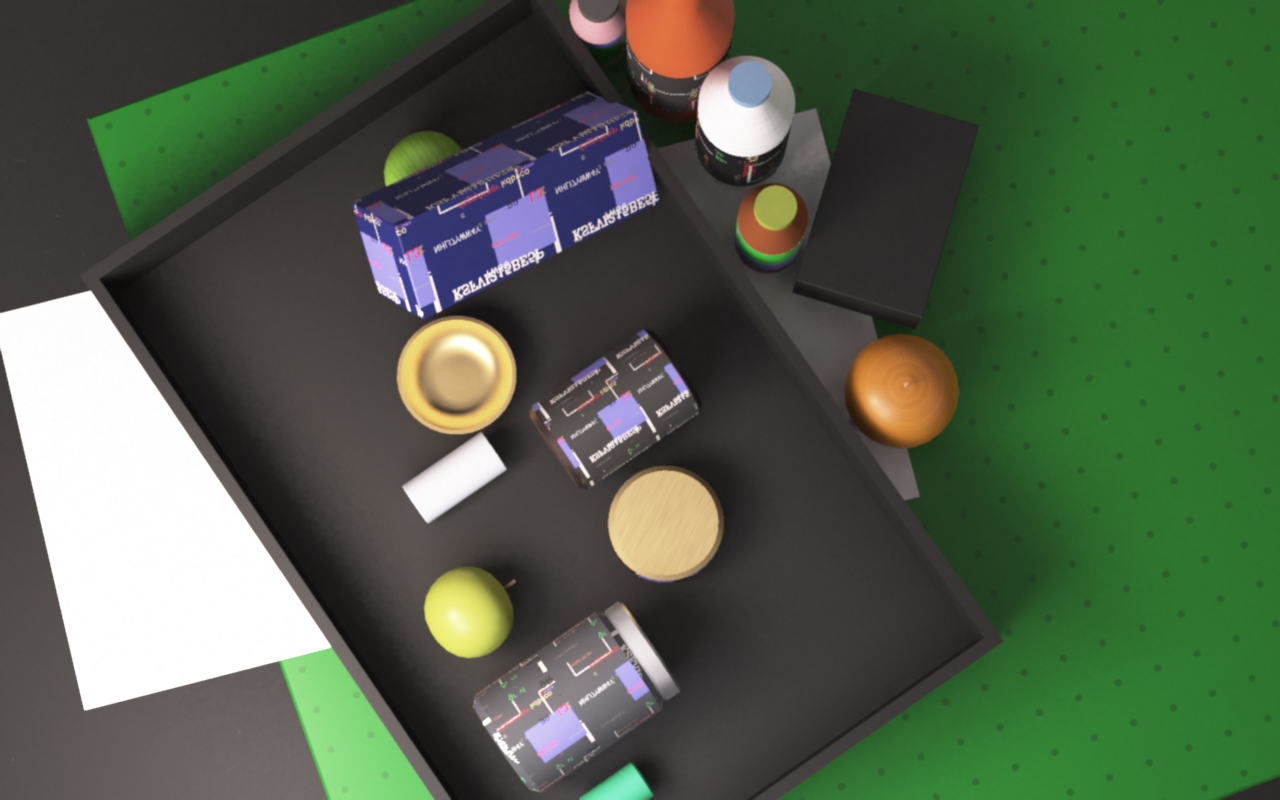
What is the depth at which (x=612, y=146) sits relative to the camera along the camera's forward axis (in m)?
2.091

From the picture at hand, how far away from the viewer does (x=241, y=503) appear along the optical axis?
2082 millimetres

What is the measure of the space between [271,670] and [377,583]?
2.175 feet

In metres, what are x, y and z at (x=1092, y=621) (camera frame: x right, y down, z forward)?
(0.337, 0.165, 2.147)

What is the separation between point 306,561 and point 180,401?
15.8 cm

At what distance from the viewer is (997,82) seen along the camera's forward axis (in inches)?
86.42

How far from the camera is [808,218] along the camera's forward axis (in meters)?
2.181

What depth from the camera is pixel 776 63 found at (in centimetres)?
219.7

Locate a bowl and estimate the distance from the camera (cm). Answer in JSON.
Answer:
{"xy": [456, 375], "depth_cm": 216.1}

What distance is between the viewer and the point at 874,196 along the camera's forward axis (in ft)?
6.959

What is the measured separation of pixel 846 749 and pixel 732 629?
13.9cm

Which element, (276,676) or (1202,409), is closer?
(1202,409)

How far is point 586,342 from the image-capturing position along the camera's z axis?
2168 mm

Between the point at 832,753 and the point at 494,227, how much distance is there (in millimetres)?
447

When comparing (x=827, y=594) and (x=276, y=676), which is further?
(x=276, y=676)

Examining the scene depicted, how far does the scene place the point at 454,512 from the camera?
2153mm

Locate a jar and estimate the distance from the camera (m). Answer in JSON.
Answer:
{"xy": [575, 697], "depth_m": 2.051}

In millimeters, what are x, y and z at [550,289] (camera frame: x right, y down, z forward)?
(-68, -83, 2172)
